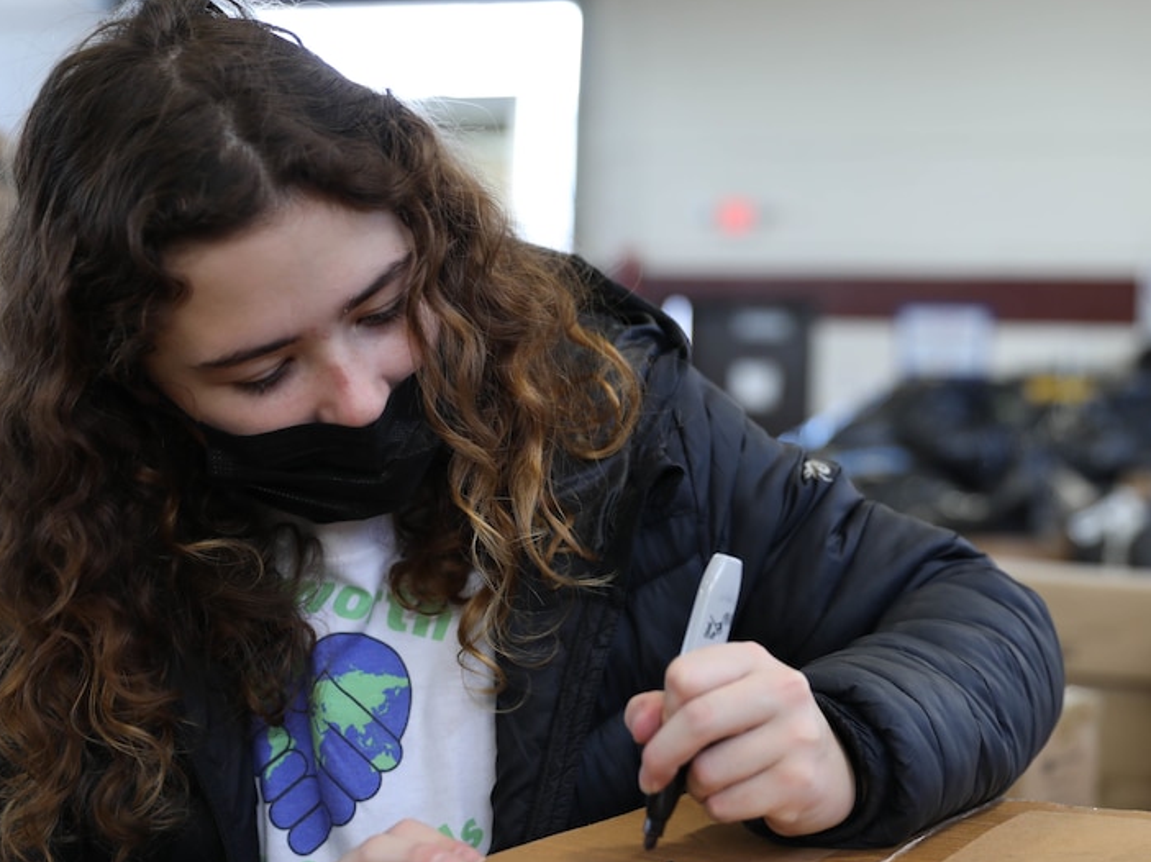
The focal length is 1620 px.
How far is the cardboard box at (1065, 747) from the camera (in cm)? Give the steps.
Edge pixels: (1069, 686), (1069, 805)
Physical size ≈ 12.9 cm
Apparent size = 805 − 686 = 119 px
Depth = focal length × physical size ÷ apparent size = 1620 × 12.9 ÷ 119 = 175.6 cm
